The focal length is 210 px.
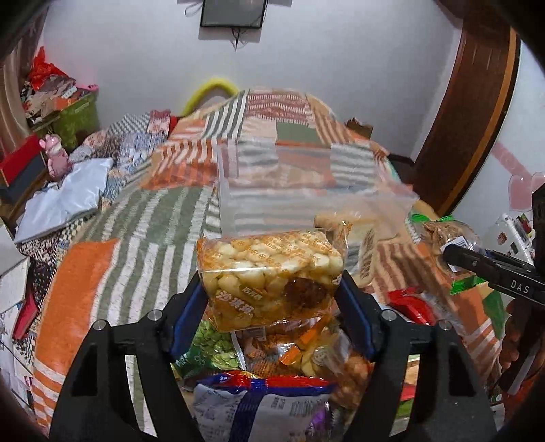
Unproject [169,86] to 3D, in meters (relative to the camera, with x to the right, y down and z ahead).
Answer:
(-0.740, -0.948, 1.135)

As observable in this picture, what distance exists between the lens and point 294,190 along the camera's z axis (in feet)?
1.18

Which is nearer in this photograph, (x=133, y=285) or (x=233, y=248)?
(x=233, y=248)

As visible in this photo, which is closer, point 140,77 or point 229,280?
point 229,280

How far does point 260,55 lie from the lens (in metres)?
1.11

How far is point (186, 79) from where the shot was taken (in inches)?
44.58

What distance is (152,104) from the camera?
1.19 meters

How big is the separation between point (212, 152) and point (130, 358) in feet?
1.21

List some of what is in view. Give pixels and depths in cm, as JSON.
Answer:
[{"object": "nougat pack", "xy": [269, 272], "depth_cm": 9.3}]

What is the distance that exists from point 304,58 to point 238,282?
1624mm

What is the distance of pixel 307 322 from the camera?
0.458 feet

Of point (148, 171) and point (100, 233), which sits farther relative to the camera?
point (148, 171)

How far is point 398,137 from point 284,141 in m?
2.00

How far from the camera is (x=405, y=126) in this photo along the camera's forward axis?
1.70 metres

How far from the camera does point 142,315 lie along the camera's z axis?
0.505 feet

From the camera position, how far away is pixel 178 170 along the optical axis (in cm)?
35.3

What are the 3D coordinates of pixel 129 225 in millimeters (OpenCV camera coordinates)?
(-184, 7, 223)

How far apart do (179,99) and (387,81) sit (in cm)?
171.0
